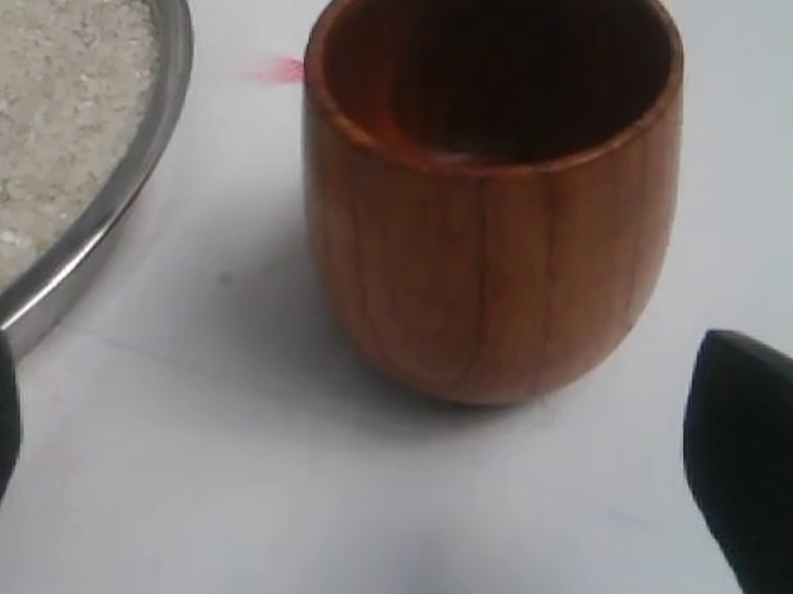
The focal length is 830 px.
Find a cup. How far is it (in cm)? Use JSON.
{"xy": [493, 174], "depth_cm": 12.5}
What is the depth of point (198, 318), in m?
0.207
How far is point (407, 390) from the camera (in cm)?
19.0
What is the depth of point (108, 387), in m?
0.196
